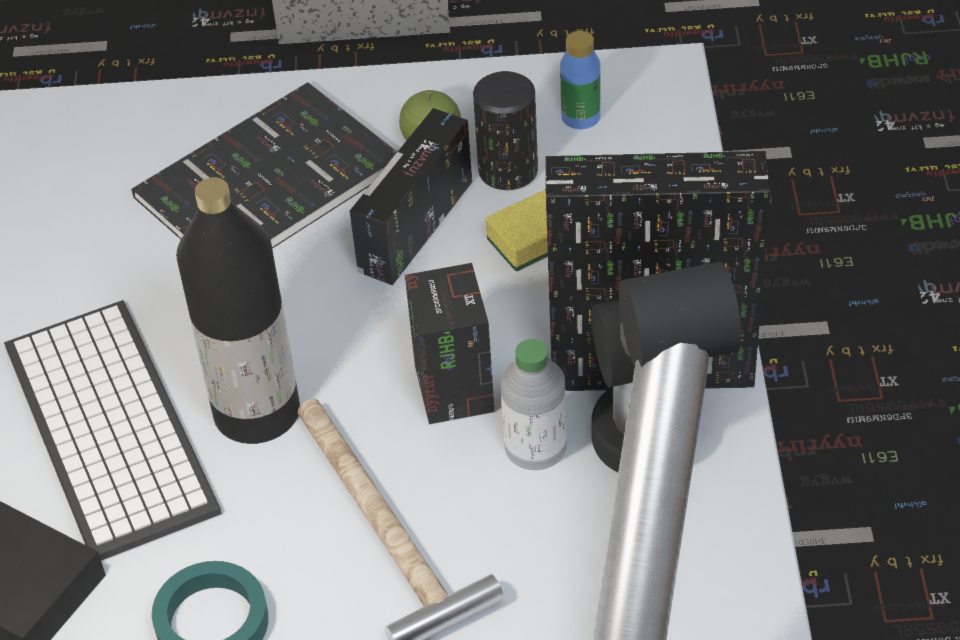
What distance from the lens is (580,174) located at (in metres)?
1.879

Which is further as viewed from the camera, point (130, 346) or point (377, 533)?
point (130, 346)

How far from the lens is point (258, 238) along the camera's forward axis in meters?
1.882

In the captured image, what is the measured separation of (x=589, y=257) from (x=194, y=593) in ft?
1.586

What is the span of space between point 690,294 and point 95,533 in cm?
63.6

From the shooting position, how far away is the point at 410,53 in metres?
3.489

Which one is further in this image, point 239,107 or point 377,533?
point 239,107

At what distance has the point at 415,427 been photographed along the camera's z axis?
2048 millimetres

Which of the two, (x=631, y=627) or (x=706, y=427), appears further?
(x=706, y=427)

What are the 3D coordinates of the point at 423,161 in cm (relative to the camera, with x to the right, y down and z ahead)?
(-5.9, -16.6, 216.2)

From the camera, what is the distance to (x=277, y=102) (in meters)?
2.351

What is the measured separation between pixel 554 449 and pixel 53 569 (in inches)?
19.05

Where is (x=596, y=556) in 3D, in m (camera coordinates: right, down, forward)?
(0.109, 0.221, 1.935)

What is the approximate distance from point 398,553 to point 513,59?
71.9 cm

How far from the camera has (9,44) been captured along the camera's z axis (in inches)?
139.91

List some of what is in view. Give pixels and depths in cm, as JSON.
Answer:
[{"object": "bottle", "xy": [533, 408], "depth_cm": 193.4}]

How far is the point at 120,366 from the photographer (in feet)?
6.878

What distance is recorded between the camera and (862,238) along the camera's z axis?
3156mm
